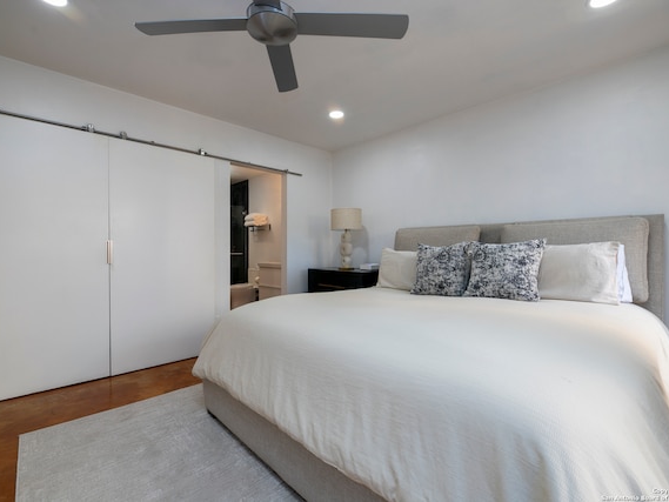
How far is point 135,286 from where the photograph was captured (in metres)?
2.82

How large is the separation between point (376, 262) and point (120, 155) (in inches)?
116

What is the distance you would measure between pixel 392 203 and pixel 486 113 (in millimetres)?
1312

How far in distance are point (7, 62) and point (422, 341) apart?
3.40 m

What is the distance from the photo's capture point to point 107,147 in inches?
105

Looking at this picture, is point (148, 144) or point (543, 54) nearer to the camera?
point (543, 54)

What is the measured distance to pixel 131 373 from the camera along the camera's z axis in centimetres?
278

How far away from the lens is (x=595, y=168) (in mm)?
2460

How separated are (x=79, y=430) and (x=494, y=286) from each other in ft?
9.15

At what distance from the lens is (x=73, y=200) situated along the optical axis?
2.49 m

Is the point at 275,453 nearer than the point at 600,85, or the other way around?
the point at 275,453

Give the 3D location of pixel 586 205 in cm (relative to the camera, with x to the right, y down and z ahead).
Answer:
(195, -36, 250)

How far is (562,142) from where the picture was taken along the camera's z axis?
260 cm

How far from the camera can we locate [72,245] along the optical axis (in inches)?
97.8

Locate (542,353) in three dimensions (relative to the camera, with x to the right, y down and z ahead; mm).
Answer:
(656, 324, 1016)

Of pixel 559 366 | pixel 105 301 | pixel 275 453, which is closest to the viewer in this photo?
pixel 559 366

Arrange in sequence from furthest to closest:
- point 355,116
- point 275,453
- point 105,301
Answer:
point 355,116 → point 105,301 → point 275,453

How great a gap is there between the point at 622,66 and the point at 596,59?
208 millimetres

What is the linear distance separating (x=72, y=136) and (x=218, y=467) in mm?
2702

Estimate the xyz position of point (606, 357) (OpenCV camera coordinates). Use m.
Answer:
(0.85, 0.34, 1.02)

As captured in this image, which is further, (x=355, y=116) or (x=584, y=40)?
(x=355, y=116)

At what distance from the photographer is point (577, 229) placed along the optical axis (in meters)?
2.39

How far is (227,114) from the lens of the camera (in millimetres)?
3241
